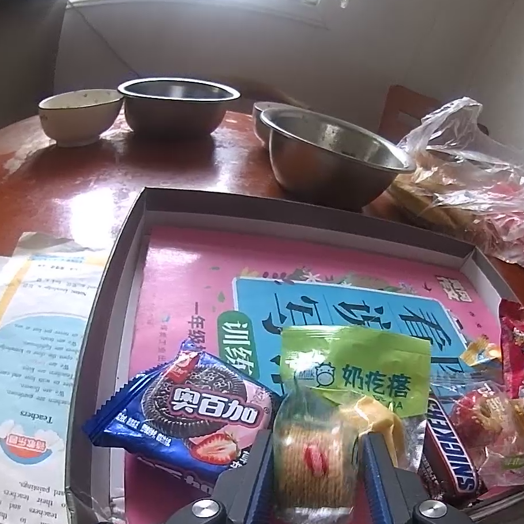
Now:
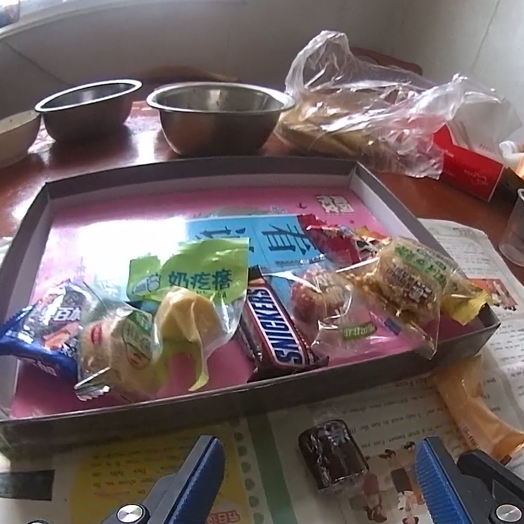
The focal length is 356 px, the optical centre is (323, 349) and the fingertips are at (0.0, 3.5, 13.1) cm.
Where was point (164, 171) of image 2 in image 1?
[284, 212]
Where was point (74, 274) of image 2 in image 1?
[188, 327]
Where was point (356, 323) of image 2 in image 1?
[517, 453]
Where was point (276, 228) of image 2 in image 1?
[411, 312]
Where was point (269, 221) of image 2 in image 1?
[402, 302]
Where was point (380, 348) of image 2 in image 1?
out of view
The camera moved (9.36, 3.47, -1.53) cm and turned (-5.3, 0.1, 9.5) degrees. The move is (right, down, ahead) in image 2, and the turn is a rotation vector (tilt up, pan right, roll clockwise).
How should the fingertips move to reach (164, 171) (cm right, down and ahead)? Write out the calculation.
In image 1: (284, 212)
Lens distortion: too large to triangulate
Estimated depth: about 25.6 cm
Right of the camera: about -13.6 cm
Down from the camera: about -15.3 cm
Offset = (right, down, depth) - fingertips = (-13.6, -15.3, 25.6) - (0.0, 3.5, 13.1) = (-13.6, -18.8, 12.5) cm
Between the fingers? no
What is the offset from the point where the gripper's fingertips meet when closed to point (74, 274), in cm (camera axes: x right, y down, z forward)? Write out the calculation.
In image 1: (188, 327)
Lens distortion: too large to triangulate
Estimated depth: about 19.3 cm
Right of the camera: about -16.7 cm
Down from the camera: about -5.0 cm
Offset = (right, down, depth) - fingertips = (-16.7, -5.0, 19.3) - (0.0, 3.5, 13.1) = (-16.7, -8.5, 6.2) cm
Between the fingers? no
